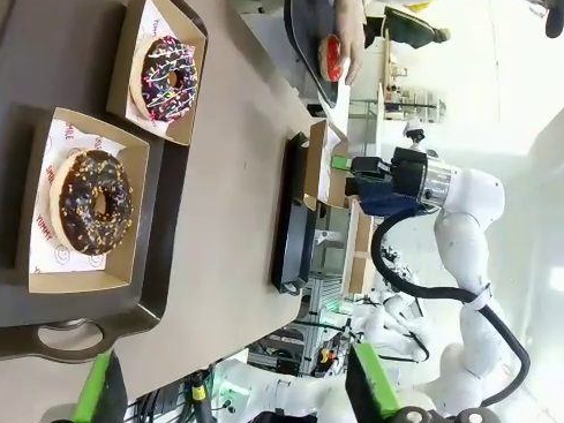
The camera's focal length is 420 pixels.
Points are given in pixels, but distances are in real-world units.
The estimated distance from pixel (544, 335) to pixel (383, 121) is 284 centimetres.
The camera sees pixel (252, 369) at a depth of 116 centimetres.
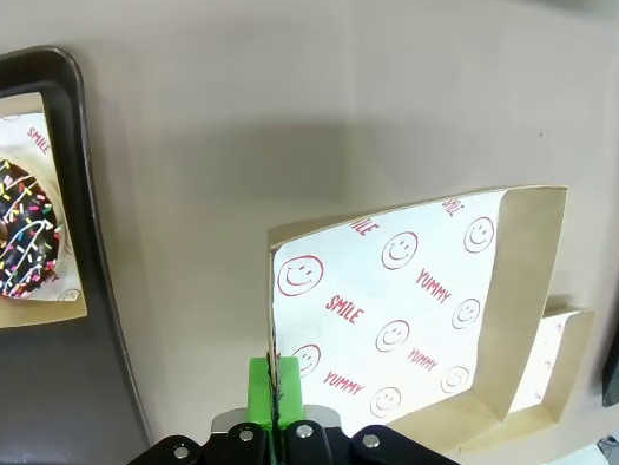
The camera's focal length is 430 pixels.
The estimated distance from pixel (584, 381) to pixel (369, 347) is 41 centimetres.
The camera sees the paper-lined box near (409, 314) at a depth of 19 centimetres.
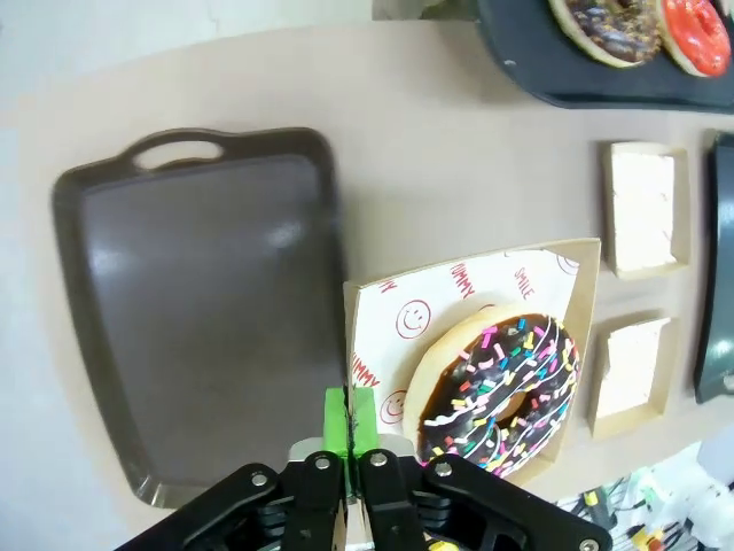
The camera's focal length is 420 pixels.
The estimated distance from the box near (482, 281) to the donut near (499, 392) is 5 centimetres.
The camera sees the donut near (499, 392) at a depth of 16 centimetres.
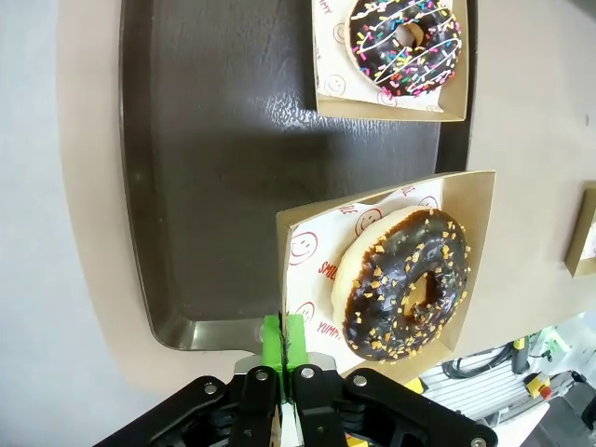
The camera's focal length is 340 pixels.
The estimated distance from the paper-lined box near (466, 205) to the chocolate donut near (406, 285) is 7 centimetres.
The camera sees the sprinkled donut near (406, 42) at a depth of 22 centimetres.
